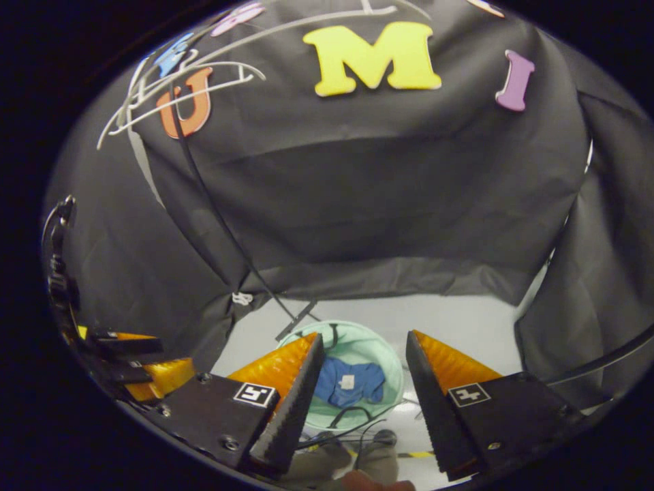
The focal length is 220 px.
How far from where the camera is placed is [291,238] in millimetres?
870

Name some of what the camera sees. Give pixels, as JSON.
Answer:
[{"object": "blue clothes", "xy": [346, 383]}]

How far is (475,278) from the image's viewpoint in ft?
2.68

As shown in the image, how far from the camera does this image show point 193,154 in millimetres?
626

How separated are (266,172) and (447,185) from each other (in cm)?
57.9

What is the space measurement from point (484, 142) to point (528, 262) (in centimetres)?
68.0

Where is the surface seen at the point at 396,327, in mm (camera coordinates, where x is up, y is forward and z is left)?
(-388, 814, -278)

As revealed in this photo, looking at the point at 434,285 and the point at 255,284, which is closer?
the point at 434,285

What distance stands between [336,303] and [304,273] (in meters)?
0.23

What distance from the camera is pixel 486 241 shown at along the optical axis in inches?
28.05

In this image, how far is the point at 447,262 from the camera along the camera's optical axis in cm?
85.7

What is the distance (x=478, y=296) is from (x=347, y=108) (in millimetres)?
960

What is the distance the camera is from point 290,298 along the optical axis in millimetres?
1136

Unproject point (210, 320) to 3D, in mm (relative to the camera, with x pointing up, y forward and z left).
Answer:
(-452, 1026, 668)

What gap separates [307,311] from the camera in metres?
1.03

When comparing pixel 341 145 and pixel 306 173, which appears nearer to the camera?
pixel 341 145

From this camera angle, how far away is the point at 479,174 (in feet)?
1.76

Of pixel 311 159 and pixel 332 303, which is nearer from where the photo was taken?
pixel 311 159
